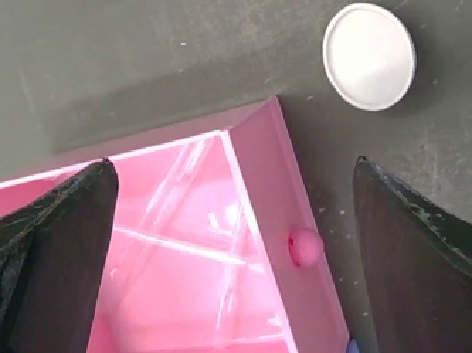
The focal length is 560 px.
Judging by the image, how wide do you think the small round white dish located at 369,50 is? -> 5.2 cm
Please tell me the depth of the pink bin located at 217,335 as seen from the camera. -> 34.8 cm
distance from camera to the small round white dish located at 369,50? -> 27.2 cm
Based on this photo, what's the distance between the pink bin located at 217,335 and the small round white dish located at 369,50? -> 20.4 cm
